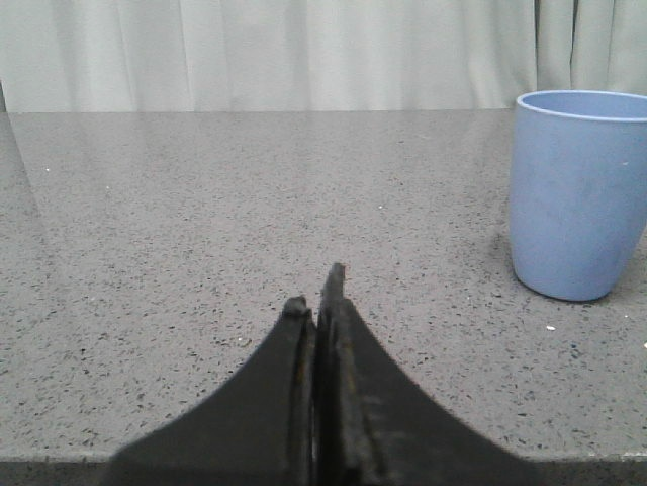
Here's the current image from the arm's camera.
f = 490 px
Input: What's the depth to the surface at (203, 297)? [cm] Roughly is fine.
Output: 29 cm.
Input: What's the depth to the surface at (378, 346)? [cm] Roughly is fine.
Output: 9 cm.
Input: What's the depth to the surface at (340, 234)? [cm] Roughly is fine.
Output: 36 cm.
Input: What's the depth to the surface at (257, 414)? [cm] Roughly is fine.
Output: 7 cm.
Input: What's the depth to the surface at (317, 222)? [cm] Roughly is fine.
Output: 38 cm.
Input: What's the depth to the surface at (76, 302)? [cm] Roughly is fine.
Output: 29 cm.
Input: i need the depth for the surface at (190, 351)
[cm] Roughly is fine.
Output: 24 cm.
